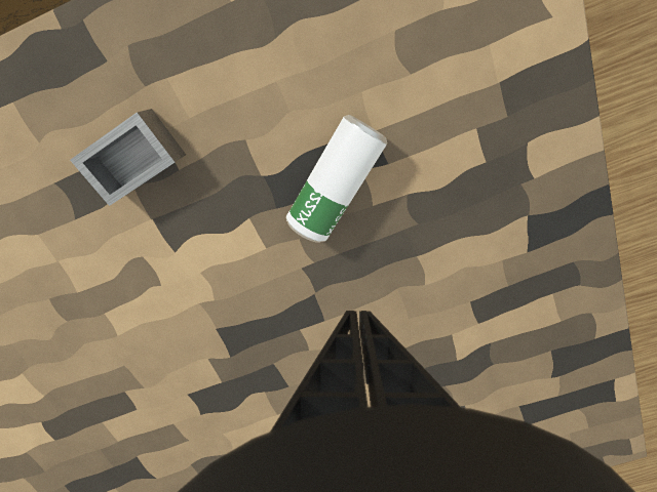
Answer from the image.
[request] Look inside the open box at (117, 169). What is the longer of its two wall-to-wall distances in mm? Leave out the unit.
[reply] 72
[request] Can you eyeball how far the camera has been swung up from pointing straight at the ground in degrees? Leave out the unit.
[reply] 23
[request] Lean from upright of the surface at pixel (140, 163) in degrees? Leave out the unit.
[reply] 90
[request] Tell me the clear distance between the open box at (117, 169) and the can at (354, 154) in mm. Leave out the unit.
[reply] 128
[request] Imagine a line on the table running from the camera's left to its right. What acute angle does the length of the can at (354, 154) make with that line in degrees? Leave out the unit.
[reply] 60
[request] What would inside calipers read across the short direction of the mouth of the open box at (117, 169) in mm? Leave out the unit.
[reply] 40
